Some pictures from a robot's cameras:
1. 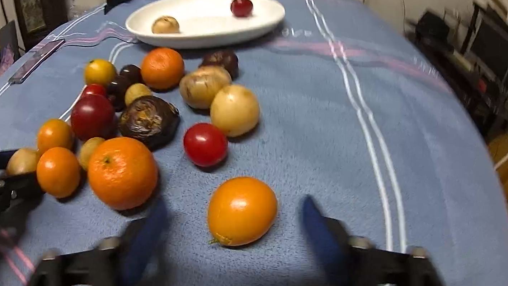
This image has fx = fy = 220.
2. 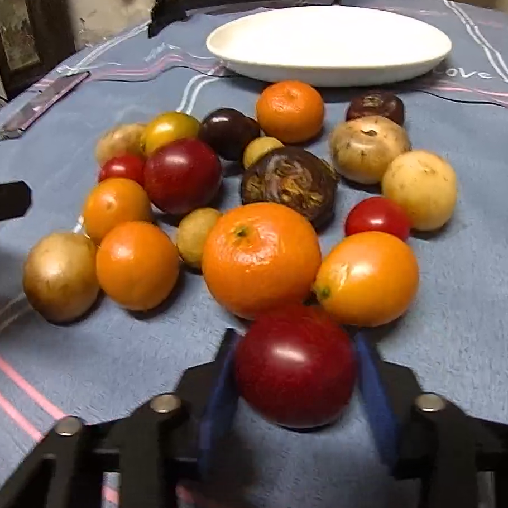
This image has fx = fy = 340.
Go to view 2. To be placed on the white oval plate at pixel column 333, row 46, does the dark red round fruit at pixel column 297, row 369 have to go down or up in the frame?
up
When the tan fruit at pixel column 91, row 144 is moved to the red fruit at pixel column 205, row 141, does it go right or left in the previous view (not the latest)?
right
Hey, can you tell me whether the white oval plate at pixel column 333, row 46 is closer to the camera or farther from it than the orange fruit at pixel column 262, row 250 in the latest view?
farther
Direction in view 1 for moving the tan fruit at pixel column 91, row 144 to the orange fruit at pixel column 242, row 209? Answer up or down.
down
